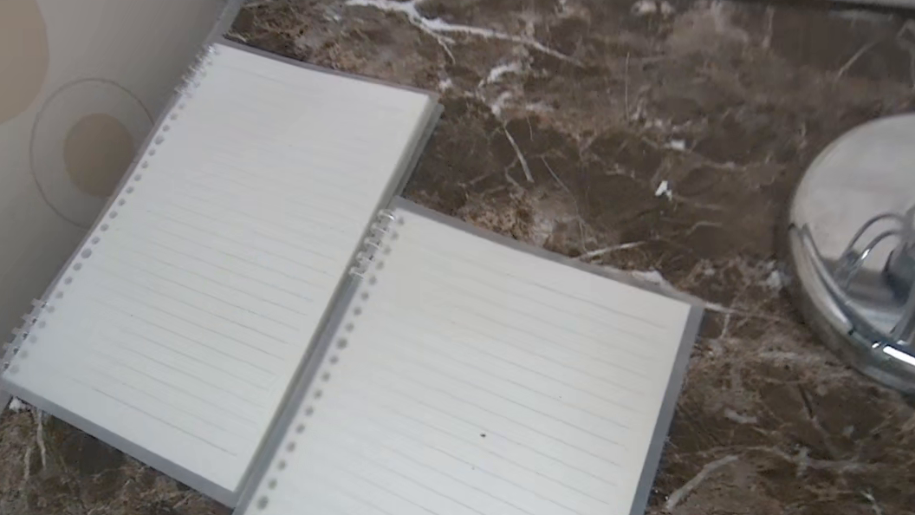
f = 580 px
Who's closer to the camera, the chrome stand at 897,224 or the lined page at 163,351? The chrome stand.
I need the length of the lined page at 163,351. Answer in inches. 10.0 in.
